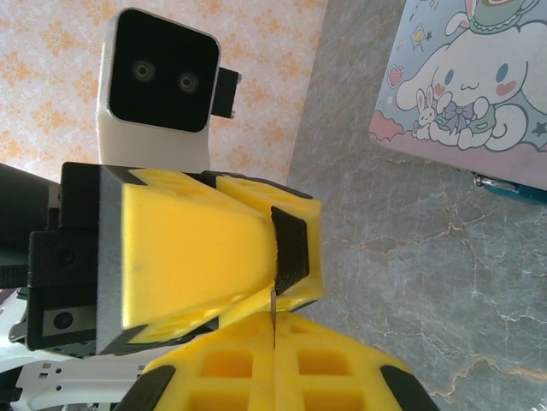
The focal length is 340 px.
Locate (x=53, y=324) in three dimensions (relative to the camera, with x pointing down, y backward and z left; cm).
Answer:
(4.3, -11.6, 7.9)

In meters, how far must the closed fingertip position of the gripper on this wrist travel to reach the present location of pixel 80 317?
0.077

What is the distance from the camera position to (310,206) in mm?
96

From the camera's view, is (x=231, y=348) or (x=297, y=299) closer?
(x=231, y=348)

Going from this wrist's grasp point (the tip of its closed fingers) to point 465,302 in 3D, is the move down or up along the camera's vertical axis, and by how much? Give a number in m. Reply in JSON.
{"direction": "down", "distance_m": 0.036}

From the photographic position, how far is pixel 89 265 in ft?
0.399

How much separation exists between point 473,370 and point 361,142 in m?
0.272

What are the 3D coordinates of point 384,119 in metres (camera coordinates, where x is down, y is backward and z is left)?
(-0.061, -0.243, -0.078)

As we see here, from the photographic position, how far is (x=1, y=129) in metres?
0.606

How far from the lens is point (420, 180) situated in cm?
30.4

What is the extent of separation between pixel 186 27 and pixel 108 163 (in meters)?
0.062

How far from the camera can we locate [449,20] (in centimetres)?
19.2

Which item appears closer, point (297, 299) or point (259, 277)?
point (259, 277)

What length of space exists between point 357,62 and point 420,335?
1.182ft

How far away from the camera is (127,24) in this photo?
12.0 centimetres

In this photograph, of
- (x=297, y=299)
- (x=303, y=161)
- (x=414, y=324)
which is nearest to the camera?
(x=297, y=299)

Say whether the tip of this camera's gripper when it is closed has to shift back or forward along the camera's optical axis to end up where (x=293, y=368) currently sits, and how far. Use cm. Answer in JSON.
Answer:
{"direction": "back", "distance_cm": 3.0}

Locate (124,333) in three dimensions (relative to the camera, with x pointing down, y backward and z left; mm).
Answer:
(30, -76, 35)

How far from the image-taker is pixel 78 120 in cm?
63.3

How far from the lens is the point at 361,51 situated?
1.509 ft

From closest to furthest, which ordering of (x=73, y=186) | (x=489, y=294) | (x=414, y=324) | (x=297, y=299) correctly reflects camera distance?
1. (x=297, y=299)
2. (x=73, y=186)
3. (x=489, y=294)
4. (x=414, y=324)

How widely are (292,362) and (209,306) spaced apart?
0.074 feet

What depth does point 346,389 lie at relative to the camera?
0.059 meters

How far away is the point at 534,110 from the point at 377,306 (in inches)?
9.57

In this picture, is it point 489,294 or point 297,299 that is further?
point 489,294

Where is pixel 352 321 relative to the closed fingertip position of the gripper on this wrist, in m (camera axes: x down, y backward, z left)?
(0.096, -0.276, -0.083)
